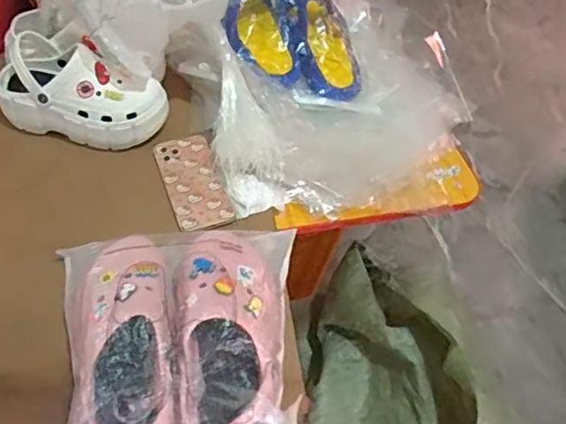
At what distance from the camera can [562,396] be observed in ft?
4.46

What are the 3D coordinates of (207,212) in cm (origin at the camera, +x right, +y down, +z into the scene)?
(-10.4, 0.1, 72.6)

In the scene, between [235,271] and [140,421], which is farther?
[235,271]

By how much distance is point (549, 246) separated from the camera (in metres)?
1.58

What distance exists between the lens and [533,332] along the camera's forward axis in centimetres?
145.1

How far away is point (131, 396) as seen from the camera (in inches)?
19.16

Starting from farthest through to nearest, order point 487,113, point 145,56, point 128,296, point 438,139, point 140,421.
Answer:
1. point 487,113
2. point 438,139
3. point 145,56
4. point 128,296
5. point 140,421

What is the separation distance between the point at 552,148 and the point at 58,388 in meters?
1.70

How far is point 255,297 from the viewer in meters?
0.59

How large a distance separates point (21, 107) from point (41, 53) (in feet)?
0.29

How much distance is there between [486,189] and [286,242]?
45.56 inches

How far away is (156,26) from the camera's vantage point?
71.3 cm

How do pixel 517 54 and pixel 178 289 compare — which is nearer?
pixel 178 289

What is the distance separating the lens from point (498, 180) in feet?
5.63

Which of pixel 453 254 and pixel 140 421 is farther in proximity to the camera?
pixel 453 254

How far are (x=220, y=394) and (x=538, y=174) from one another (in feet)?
4.95

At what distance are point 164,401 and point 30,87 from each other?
0.48 metres

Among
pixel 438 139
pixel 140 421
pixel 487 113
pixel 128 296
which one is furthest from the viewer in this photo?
pixel 487 113

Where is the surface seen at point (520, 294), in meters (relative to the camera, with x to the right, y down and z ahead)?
(0.604, 0.213, 1.509)

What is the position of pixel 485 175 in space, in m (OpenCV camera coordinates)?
(0.591, -0.111, 1.715)

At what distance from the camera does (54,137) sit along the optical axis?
0.77m

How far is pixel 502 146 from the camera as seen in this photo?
179.9 centimetres

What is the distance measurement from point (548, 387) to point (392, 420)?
2.463ft
